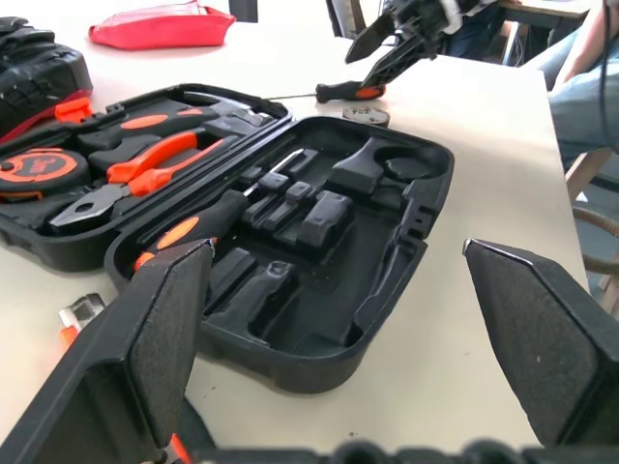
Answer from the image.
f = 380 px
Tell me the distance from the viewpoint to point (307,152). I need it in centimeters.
Somewhere near 32.2 cm.
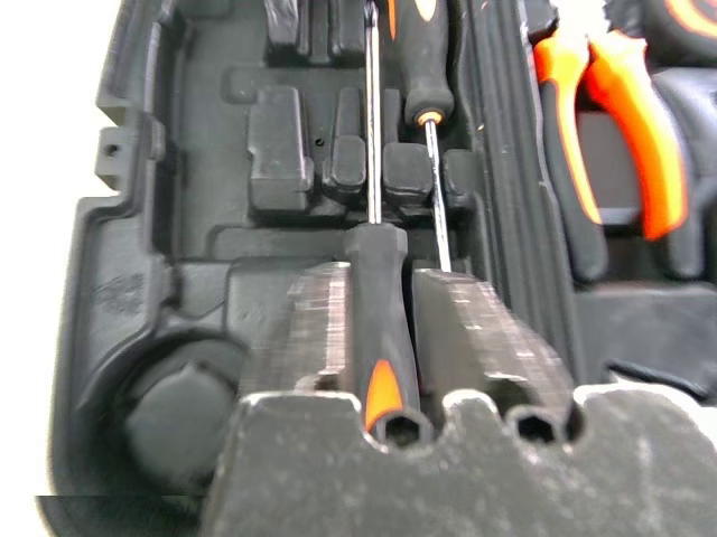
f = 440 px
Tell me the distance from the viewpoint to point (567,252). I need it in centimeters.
Somewhere near 13.5 cm.
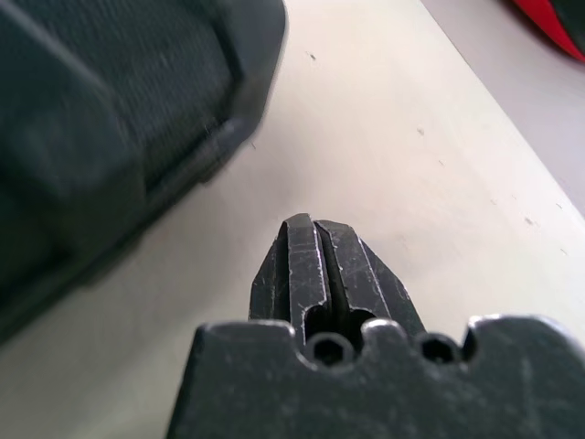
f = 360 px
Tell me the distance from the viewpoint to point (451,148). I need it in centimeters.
Somewhere near 15.8 cm.
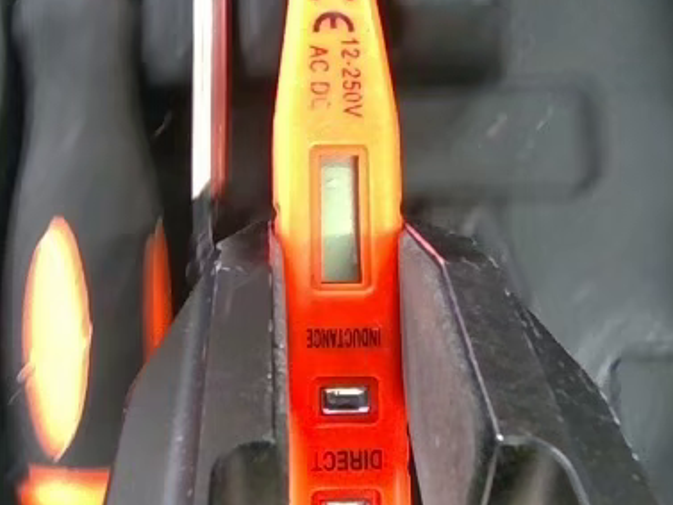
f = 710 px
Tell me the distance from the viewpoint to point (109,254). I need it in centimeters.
Somewhere near 10.2 cm.
